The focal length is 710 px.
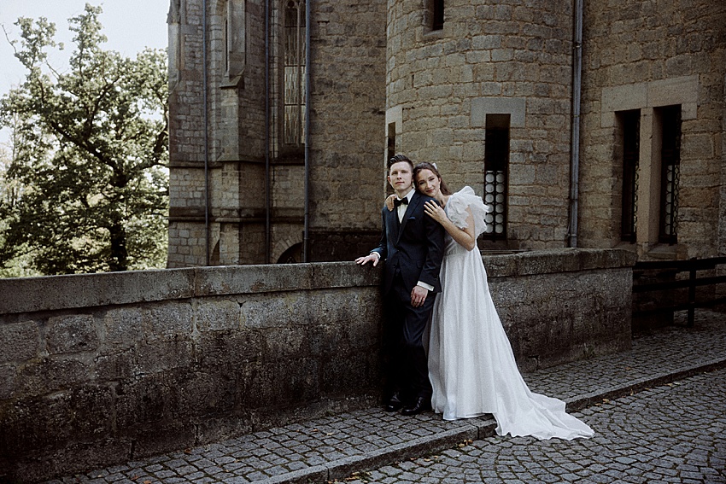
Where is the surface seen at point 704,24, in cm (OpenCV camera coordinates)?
(485, -309, 1010)

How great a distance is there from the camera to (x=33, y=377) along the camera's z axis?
3910 millimetres

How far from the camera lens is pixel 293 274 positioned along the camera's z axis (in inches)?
193

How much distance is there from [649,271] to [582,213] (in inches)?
78.7

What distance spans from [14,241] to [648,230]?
2040 centimetres

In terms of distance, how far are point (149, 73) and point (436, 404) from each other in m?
23.7

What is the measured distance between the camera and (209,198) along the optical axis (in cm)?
2022

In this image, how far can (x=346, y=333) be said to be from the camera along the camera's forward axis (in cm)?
529

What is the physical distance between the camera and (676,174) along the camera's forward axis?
10.8 m

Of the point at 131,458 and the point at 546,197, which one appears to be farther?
the point at 546,197

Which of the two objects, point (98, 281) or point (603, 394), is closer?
point (98, 281)

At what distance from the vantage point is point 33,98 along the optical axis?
25000 millimetres

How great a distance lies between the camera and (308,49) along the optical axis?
1653 cm

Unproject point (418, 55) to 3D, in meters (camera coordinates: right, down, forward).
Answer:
(0.89, -3.02, 11.49)

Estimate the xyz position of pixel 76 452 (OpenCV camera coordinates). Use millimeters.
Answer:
(-1632, 1201, 4051)

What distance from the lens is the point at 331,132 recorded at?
658 inches

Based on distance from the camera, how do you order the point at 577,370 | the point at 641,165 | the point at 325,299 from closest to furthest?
the point at 325,299 → the point at 577,370 → the point at 641,165

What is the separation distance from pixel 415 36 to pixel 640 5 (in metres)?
3.44

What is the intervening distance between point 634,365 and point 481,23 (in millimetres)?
6092

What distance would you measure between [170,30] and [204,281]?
17623 mm

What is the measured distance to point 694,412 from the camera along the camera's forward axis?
18.2 feet

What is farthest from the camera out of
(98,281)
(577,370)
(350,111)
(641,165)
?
(350,111)

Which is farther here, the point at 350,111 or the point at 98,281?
the point at 350,111
